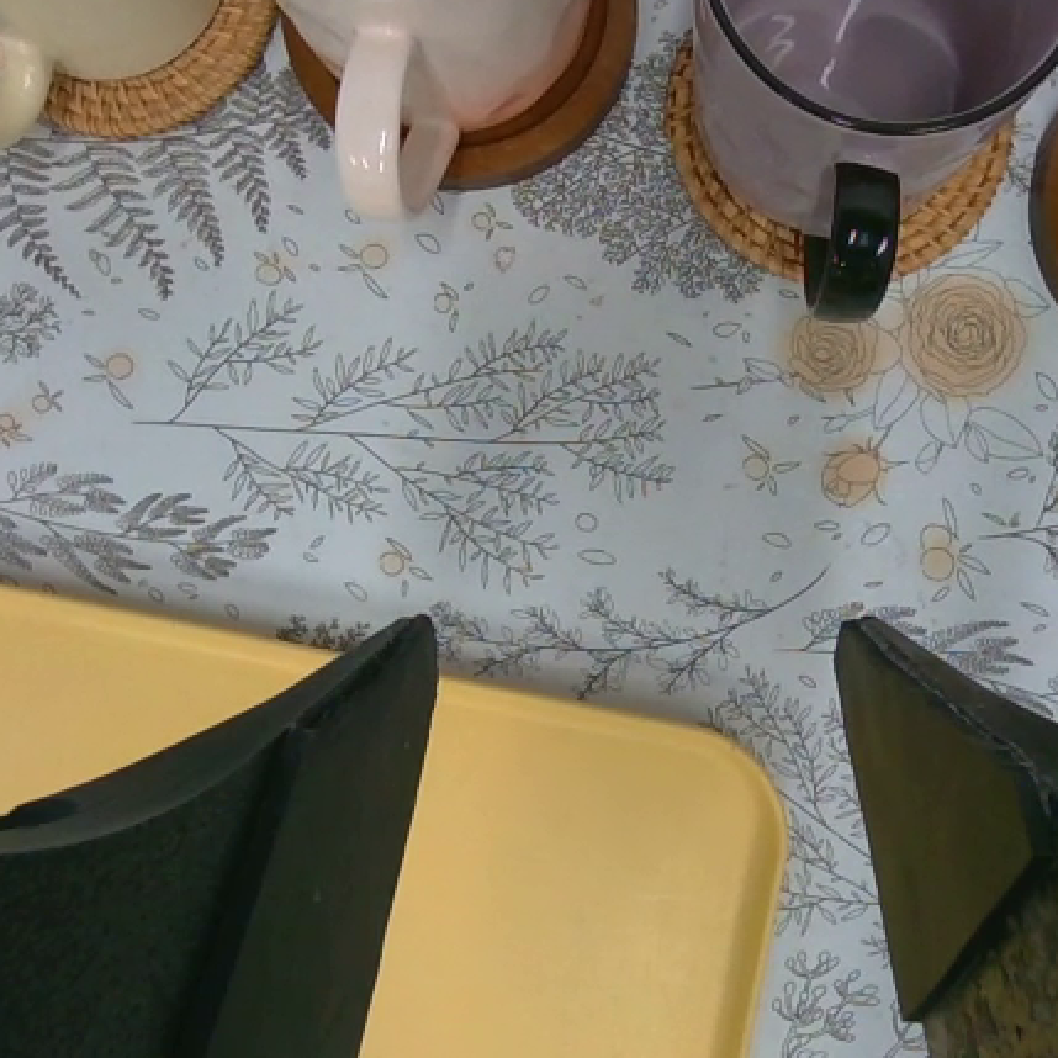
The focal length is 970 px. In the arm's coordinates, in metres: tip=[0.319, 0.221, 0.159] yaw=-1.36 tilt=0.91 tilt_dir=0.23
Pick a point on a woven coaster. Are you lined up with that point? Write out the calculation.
Woven coaster: at (935, 228)
Spot straight below the gripper: (652, 601)
Gap right in the picture ≈ 0.087 m
Gap up in the picture ≈ 0.114 m
Picture right, in the arm's axes = (cos(yaw), sin(yaw)) = (cos(-1.36), sin(-1.36)) = (0.209, -0.978)
Picture up, in the arm's axes = (-sin(yaw), cos(yaw)) = (0.978, 0.209)
Move = gap right × picture right + gap up × picture up = 0.087 × (0.209, -0.978) + 0.114 × (0.978, 0.209) = (0.130, -0.061) m
Goal = tip + move = (0.319, 0.221) + (0.130, -0.061) = (0.449, 0.160) m
Length of the move = √(0.130² + (-0.061)²) = 0.144 m
Lined up (within 0.02 m)? 0.144 ≥ 0.02, so no
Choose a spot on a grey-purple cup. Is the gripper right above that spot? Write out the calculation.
Grey-purple cup: at (869, 48)
Spot straight below the gripper: (652, 601)
Gap right in the picture ≈ 0.066 m
Gap up in the picture ≈ 0.168 m
Picture right, in the arm's axes = (cos(yaw), sin(yaw)) = (cos(-1.36), sin(-1.36)) = (0.209, -0.978)
Picture up, in the arm's axes = (-sin(yaw), cos(yaw)) = (0.978, 0.209)
Move = gap right × picture right + gap up × picture up = 0.066 × (0.209, -0.978) + 0.168 × (0.978, 0.209) = (0.178, -0.029) m
Goal = tip + move = (0.319, 0.221) + (0.178, -0.029) = (0.497, 0.192) m
Length of the move = √(0.178² + (-0.029)²) = 0.180 m
Lined up (within 0.02 m)? 0.180 ≥ 0.02, so no
